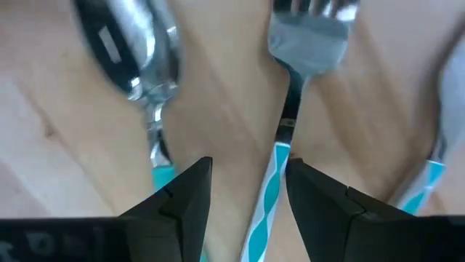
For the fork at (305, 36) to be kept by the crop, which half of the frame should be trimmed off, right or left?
Left
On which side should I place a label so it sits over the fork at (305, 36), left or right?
Right
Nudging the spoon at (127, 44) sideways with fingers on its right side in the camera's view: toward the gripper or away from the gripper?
Away from the gripper
